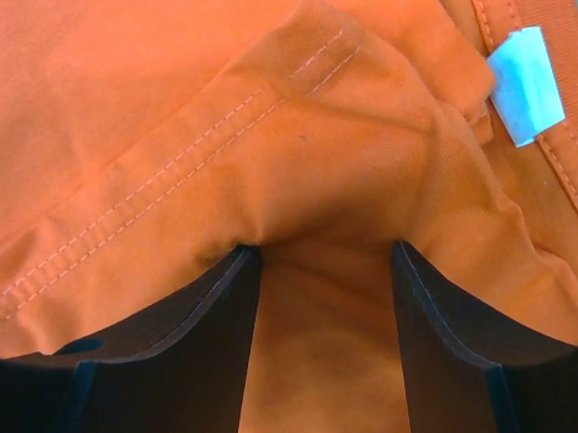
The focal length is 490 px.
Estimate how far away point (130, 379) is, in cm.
6.1
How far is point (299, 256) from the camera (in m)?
0.156
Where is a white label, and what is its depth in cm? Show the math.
Position in the image: (526, 84)
Edges: (509, 34), (537, 134)
Apparent size = √((537 − 509)² + (134 − 34)²) = 104 px
True size ≈ 3.0 cm
Depth = focal length × true size / apparent size = 490 × 3.0 / 104 = 14.1 cm
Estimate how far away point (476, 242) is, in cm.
14.8
